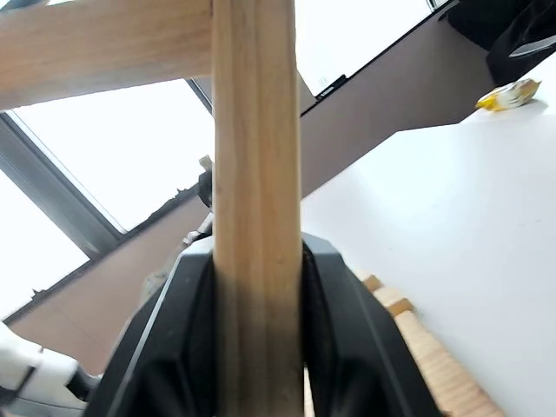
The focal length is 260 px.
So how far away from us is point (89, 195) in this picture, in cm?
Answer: 156.4 cm
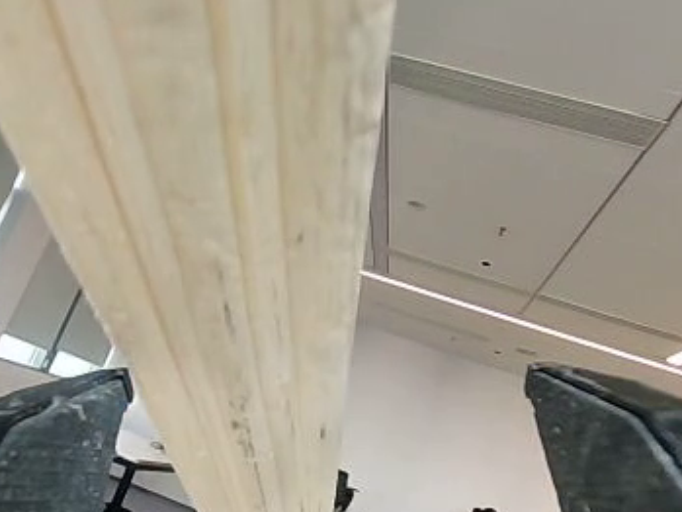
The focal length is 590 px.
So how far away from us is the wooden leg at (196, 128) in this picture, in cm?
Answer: 6.9 cm
